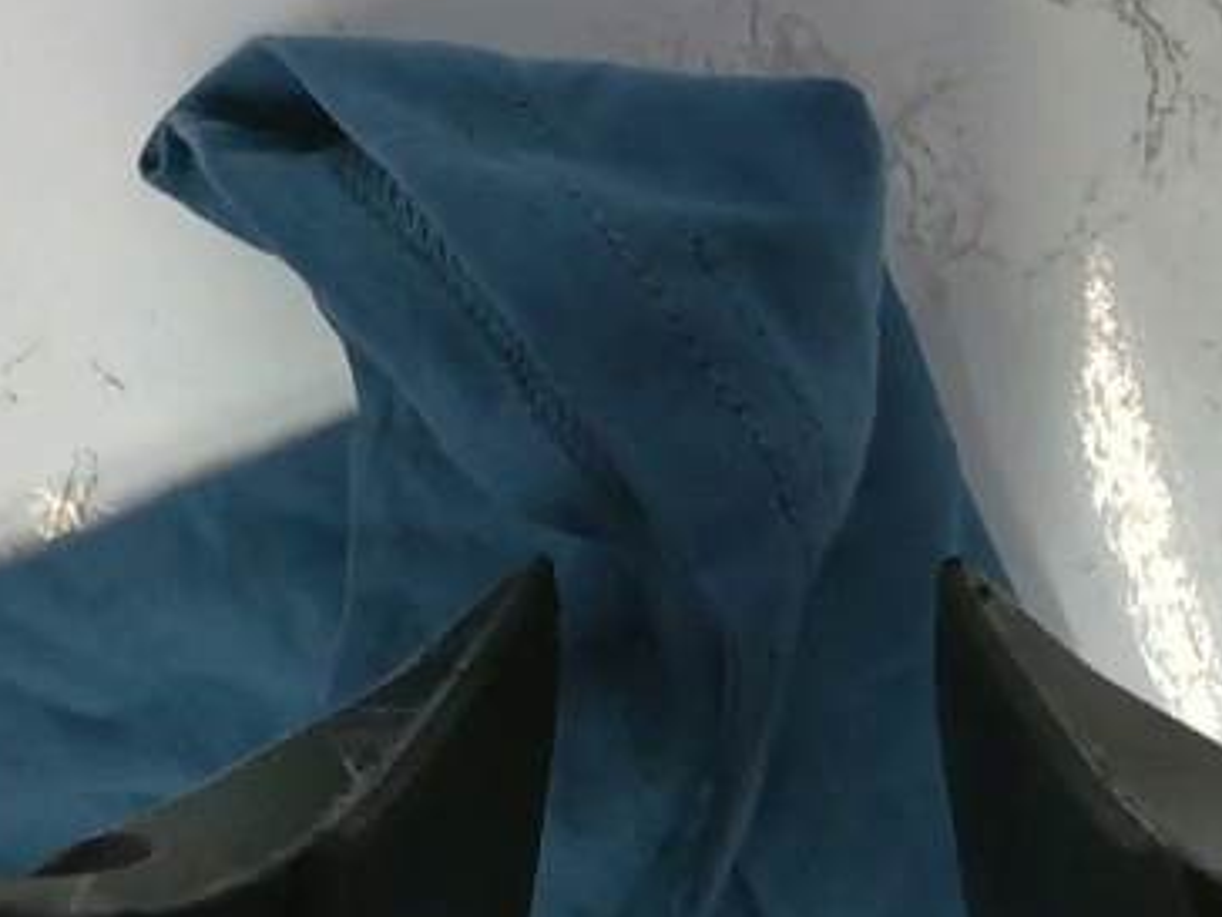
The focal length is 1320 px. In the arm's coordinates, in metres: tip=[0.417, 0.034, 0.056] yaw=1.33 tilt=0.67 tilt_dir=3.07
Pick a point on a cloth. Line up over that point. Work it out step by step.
Cloth: at (602, 283)
Where the gripper would land: (746, 602)
Gap right in the image ≈ -0.015 m
Gap up in the image ≈ 0.036 m
Image right, in the arm's axes = (cos(yaw), sin(yaw)) = (cos(1.33), sin(1.33)) = (0.238, 0.971)
Image up, in the arm's axes = (-sin(yaw), cos(yaw)) = (-0.971, 0.238)
Move = gap right × image right + gap up × image up = -0.015 × (0.238, 0.971) + 0.036 × (-0.971, 0.238) = (-0.039, -0.006) m
New position = tip + move = (0.417, 0.034) + (-0.039, -0.006) = (0.378, 0.028) m
Distance to move = √((-0.039)² + (-0.006)²) = 0.039 m
Already lined up (within 0.02 m)? 0.039 ≥ 0.02, so no
